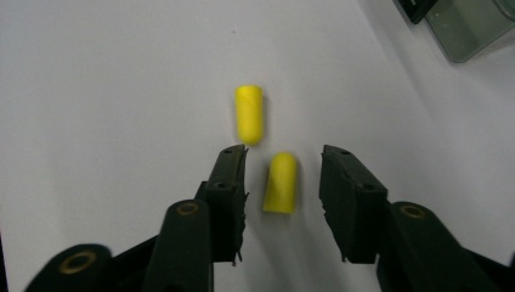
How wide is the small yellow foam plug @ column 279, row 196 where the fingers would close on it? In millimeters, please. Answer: It's about 11 millimeters across.
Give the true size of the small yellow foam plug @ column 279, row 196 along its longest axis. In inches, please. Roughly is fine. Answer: It's about 1 inch long.
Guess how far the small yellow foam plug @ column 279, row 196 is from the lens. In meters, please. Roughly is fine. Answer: 0.10 meters, roughly.
